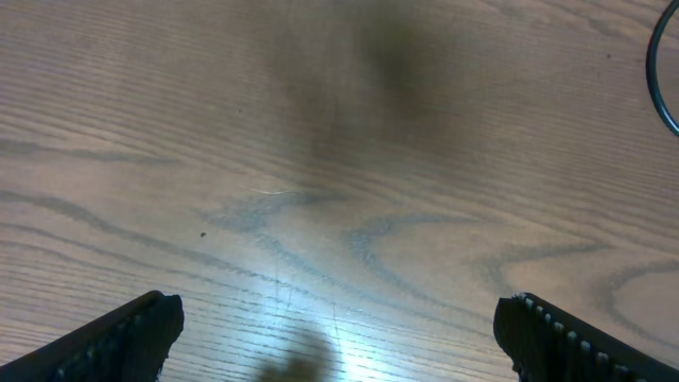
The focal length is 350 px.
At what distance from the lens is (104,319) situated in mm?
72

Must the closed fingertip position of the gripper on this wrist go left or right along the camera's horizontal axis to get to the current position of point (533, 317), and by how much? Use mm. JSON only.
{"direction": "right", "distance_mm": 47}

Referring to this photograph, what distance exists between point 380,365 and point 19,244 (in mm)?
302

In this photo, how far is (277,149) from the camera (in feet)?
0.93

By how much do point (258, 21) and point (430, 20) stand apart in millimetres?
147

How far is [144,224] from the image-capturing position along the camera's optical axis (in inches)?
10.81

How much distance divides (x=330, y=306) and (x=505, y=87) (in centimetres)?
23.3

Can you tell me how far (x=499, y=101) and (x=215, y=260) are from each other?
0.27 meters

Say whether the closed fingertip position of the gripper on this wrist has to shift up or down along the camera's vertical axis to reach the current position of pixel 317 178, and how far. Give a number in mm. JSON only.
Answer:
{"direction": "up", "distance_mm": 44}

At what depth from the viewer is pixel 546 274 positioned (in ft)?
0.92

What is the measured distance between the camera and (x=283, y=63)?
288 mm

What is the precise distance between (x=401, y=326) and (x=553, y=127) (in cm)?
20.9

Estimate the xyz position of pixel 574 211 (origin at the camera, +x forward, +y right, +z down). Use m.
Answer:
(0.285, 0.194, 0.017)

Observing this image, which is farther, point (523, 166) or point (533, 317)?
point (523, 166)

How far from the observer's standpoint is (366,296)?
10.84 inches

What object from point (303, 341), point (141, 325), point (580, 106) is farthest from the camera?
point (580, 106)

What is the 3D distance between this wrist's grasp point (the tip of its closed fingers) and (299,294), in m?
0.19

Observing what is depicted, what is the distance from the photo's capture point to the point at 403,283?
0.28 metres

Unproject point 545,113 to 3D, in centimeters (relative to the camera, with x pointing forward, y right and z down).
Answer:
(29.1, 17.3, -6.6)

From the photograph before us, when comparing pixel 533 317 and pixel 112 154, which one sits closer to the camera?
pixel 533 317

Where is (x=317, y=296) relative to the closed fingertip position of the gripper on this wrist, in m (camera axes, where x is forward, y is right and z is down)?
(0.179, -0.018, 0.050)

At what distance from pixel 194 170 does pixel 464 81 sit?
0.24 metres

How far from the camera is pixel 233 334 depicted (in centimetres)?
27.0

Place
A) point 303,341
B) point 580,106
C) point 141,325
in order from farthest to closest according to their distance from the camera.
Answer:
point 580,106, point 303,341, point 141,325

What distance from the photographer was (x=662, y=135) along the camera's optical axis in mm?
292

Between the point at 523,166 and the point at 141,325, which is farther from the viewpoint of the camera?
the point at 523,166

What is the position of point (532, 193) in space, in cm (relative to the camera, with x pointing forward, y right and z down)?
(28.5, 15.8, 0.2)
